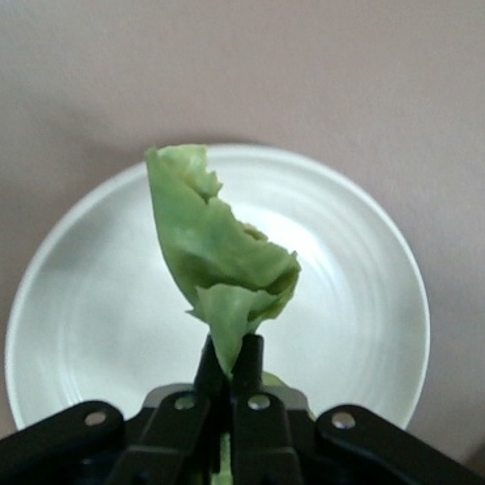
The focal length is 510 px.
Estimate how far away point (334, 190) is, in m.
0.24
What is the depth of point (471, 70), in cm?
26.5
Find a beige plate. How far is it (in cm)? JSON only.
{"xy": [92, 300], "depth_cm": 23.3}
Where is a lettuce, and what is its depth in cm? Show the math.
Position in the image: (216, 254)
Opposite edges: (170, 147), (264, 320)
Size in the image = sqrt((264 - 170)^2 + (320 - 147)^2) = 197 px
True size: about 5.5 cm
Distance = focal length * true size / size in the image = 510 * 5.5 / 197 = 14.2 cm
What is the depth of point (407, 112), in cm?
26.2
